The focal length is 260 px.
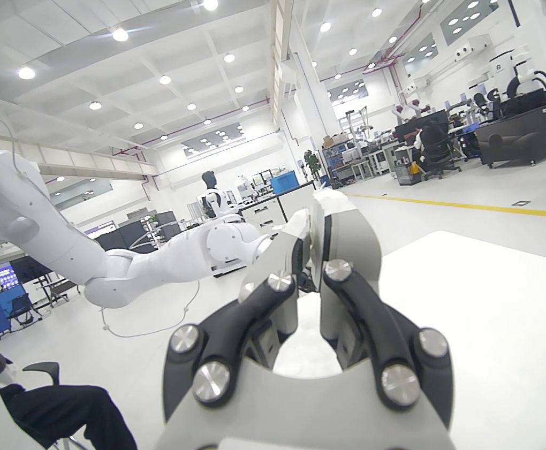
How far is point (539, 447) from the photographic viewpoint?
20.9cm

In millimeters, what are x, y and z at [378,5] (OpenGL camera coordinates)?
(1867, 3925, -3953)

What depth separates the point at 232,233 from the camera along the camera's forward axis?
0.517 meters

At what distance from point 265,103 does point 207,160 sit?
80.16 inches

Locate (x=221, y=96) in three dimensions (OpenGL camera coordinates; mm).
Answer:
(-1095, 2872, -5528)

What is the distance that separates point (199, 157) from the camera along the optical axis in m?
6.289

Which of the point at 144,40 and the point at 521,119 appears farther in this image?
the point at 144,40

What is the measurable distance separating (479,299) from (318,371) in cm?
32.0

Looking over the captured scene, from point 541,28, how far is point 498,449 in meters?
6.065

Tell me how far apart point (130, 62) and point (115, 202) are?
3.390 metres

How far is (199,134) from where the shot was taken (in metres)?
6.311

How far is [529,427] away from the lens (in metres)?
0.229

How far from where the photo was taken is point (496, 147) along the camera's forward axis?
2884mm

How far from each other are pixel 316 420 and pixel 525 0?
6.289 meters

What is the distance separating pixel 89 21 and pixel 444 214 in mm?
4495

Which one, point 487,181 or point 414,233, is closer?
point 414,233

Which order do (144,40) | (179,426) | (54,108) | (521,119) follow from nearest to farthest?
(179,426), (521,119), (144,40), (54,108)

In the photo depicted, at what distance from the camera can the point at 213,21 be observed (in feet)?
10.895

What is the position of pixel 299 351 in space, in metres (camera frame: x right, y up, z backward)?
(0.059, -0.259, -0.542)

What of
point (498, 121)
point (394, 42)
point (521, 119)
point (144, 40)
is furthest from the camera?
point (394, 42)

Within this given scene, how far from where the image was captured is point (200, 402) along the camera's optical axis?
0.057 metres

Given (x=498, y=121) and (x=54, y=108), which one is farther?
(x=54, y=108)

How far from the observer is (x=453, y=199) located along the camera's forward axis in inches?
108.57
